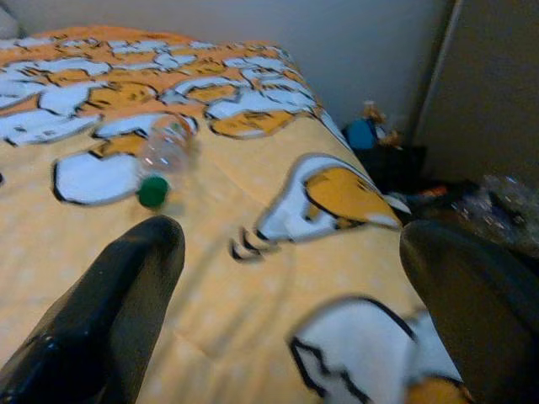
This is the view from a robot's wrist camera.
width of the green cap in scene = 2 cm.
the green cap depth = 29 cm.
